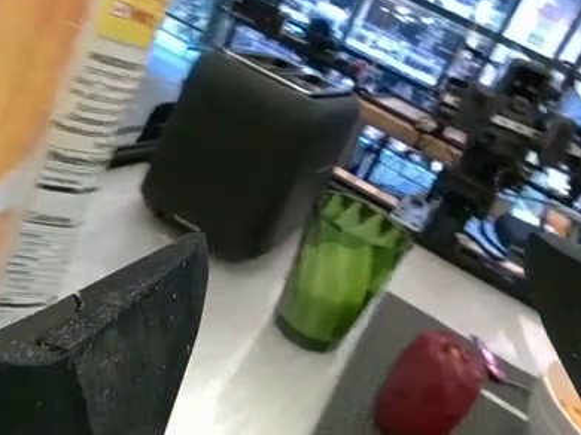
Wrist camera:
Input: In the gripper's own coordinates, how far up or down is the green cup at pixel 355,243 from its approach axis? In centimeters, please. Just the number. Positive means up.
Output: -12.3
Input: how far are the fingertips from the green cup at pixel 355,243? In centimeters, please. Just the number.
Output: 26.3
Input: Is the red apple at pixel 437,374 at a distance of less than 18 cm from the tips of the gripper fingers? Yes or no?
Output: No
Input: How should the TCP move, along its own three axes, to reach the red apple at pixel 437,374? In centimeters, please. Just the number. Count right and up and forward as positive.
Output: [6.4, -18.2, 16.0]
